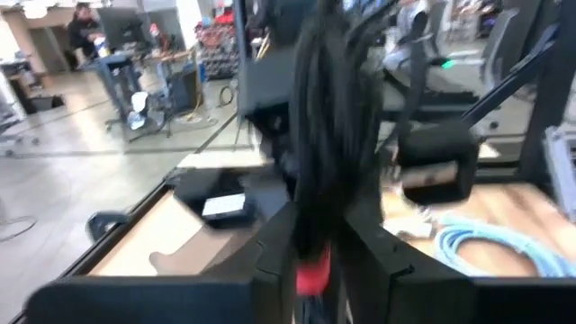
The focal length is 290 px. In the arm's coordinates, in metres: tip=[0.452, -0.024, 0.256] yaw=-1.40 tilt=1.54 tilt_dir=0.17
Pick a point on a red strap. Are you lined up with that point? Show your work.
Red strap: at (312, 272)
Going straight down, the gripper lands at: (317, 215)
Offset right in the image: about -0.003 m
Offset up in the image: about 0.000 m
Image right, in the arm's axes = (cos(yaw), sin(yaw)) = (cos(-1.40), sin(-1.40)) = (0.170, -0.985)
Image up, in the arm's axes = (-sin(yaw), cos(yaw)) = (0.985, 0.170)
Move = offset right * image right + offset up * image up = -0.003 * (0.170, -0.985) + 0.000 * (0.985, 0.170) = (-0.001, 0.003) m
Target = tip + move = (0.452, -0.024) + (-0.001, 0.003) = (0.451, -0.021) m
Distance to move = sqrt((-0.001)^2 + 0.003^2) = 0.003 m
Lined up (within 0.02 m)? 0.003 < 0.02, so yes
